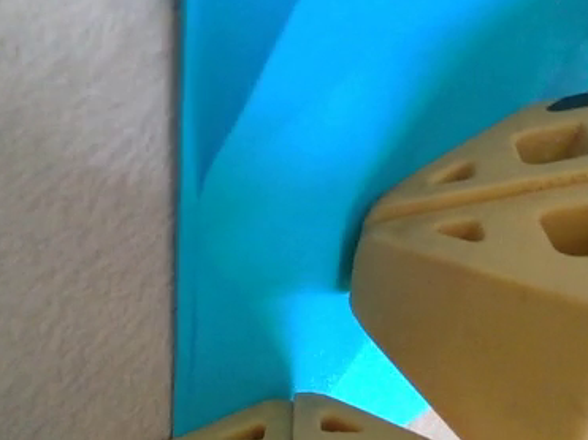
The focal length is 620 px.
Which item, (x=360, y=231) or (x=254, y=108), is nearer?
(x=254, y=108)

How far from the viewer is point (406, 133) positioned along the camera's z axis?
0.08 metres

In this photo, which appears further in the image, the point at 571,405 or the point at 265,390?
the point at 265,390

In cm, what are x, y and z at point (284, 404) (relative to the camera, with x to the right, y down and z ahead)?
(-0.1, 2.6, 8.8)

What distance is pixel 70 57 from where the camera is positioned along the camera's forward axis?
0.05m

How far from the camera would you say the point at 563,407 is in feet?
0.22

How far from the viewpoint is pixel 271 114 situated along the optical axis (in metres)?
0.07

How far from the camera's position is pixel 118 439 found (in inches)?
2.84

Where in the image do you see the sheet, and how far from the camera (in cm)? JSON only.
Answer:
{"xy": [384, 29], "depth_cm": 7.1}

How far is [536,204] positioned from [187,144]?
0.04 m

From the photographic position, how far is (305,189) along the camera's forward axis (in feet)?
0.24

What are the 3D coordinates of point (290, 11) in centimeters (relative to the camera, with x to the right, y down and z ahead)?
(0.0, -2.1, 6.1)

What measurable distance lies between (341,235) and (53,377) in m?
0.04

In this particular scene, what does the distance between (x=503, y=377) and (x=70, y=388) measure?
4.7 cm

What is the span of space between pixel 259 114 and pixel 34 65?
2.3 cm

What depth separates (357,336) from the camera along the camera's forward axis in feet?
0.33

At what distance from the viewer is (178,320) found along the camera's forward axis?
0.07 metres
